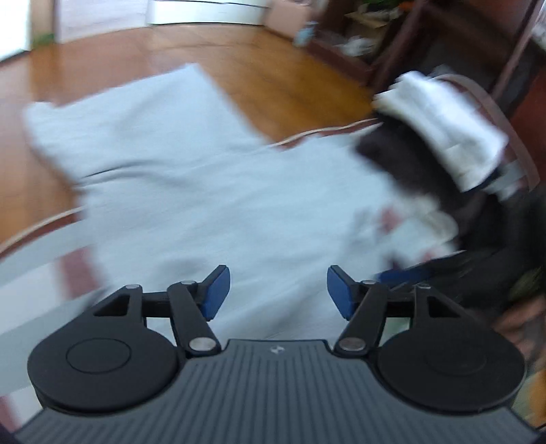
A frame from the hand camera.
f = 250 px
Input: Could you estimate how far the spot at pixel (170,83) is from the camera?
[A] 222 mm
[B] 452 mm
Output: B
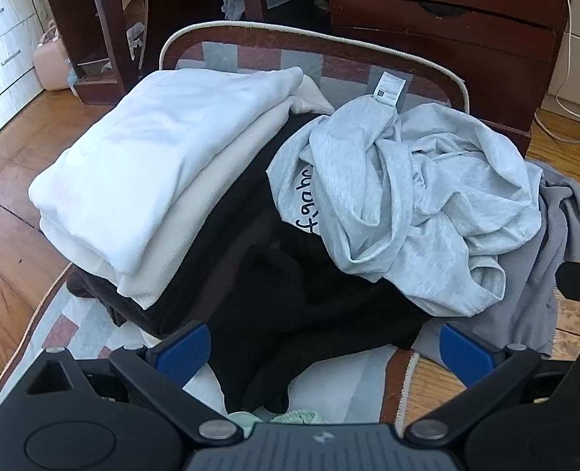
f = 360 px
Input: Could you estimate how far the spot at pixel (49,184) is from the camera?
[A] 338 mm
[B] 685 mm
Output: A
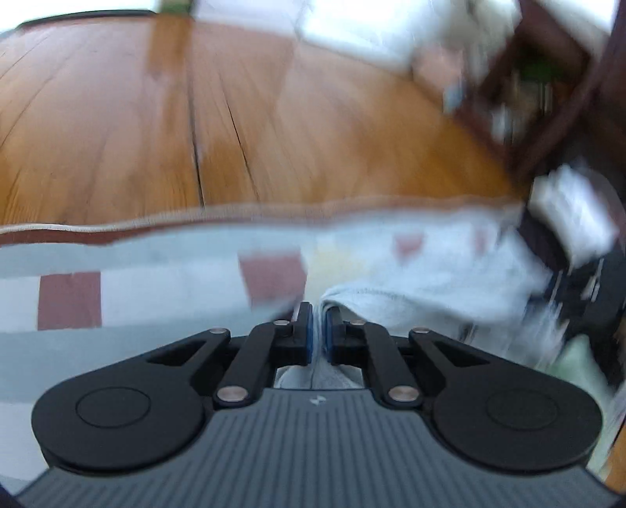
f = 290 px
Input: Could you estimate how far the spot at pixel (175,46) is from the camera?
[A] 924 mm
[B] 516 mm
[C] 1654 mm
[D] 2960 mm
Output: B
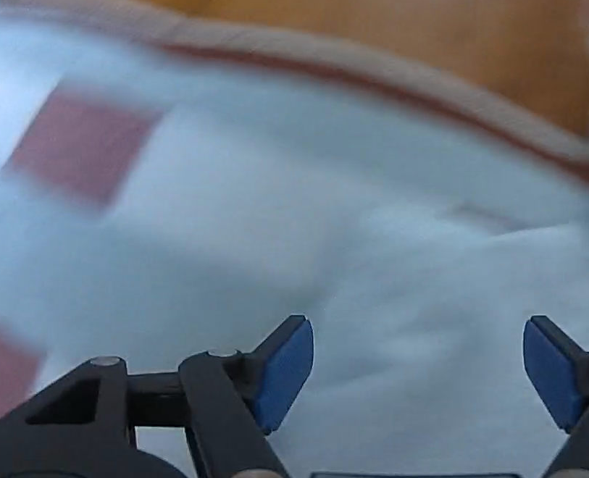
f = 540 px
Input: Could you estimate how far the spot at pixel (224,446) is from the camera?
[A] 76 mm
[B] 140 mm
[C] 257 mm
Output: A
